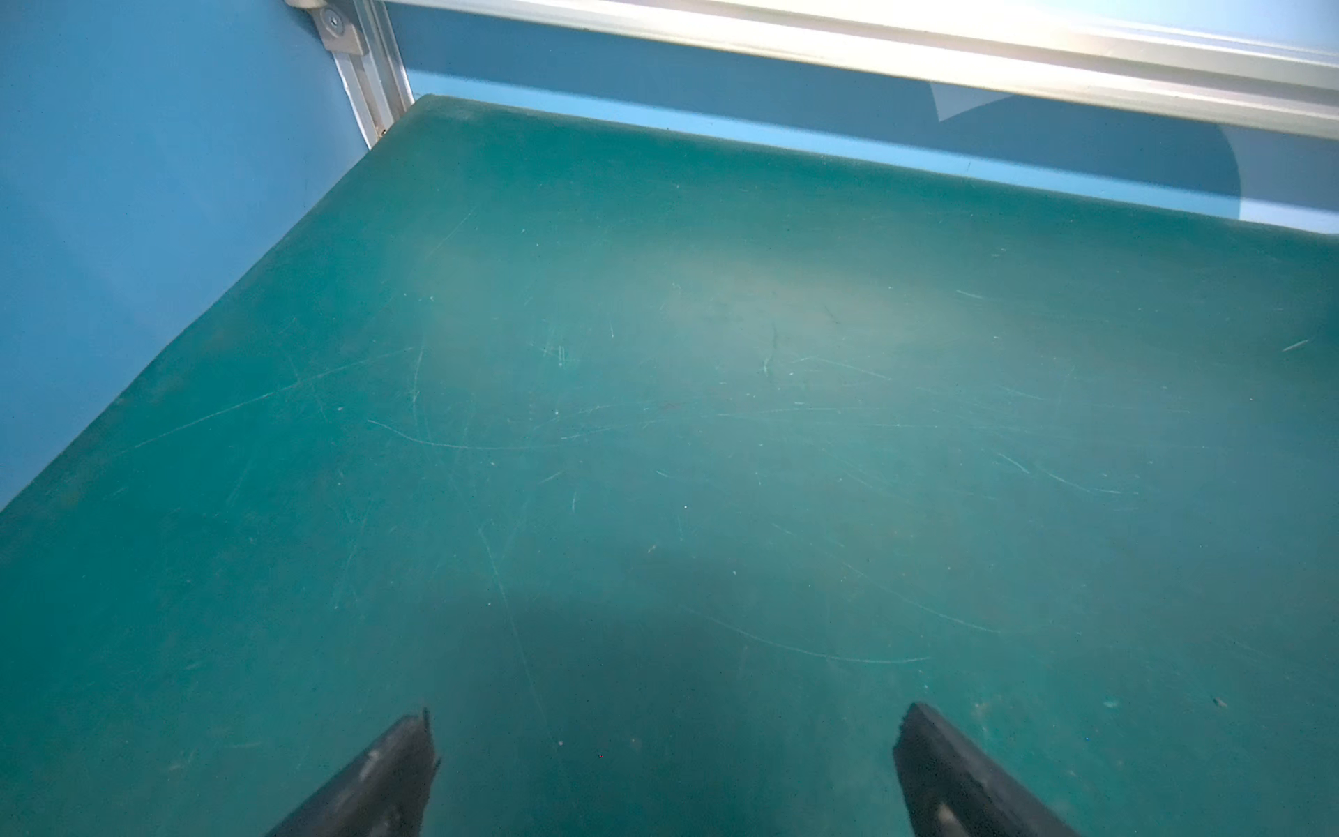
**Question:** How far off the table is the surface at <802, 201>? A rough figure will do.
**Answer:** 0 in

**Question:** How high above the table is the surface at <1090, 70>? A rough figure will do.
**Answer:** 3 in

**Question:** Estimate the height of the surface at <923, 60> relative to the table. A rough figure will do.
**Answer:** 3 in

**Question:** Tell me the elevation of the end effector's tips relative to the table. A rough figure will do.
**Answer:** 2 in

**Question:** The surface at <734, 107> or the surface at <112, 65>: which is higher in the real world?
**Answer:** The surface at <112, 65>

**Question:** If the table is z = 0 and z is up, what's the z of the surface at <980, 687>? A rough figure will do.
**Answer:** 0 in

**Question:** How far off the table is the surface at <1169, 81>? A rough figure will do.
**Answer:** 3 in

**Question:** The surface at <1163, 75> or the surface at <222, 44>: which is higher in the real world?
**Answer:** The surface at <1163, 75>

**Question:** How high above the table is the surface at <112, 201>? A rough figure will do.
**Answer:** 1 in

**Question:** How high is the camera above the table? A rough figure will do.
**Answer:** 6 in

